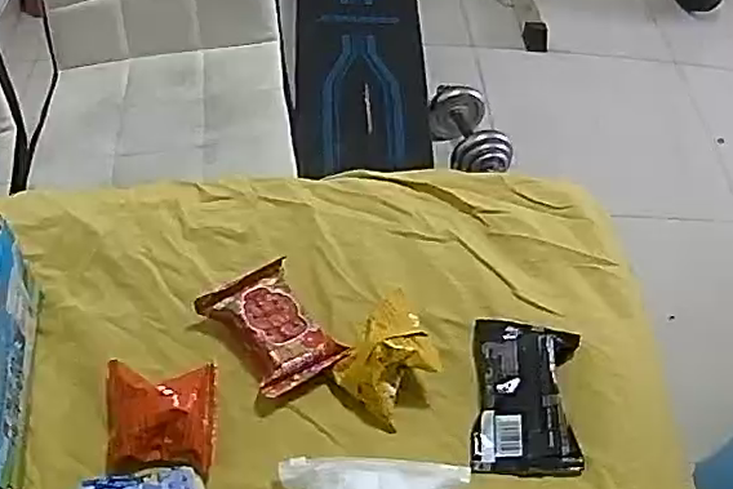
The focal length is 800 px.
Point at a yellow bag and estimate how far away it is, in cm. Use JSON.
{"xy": [390, 358], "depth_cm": 58.6}
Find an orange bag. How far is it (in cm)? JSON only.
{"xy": [163, 413], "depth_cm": 57.6}
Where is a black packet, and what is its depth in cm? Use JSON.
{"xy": [523, 394], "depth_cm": 58.6}
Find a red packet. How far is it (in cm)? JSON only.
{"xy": [276, 325], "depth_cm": 62.4}
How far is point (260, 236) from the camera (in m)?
0.691
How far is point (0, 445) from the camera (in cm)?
52.6
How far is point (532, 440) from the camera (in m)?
0.571
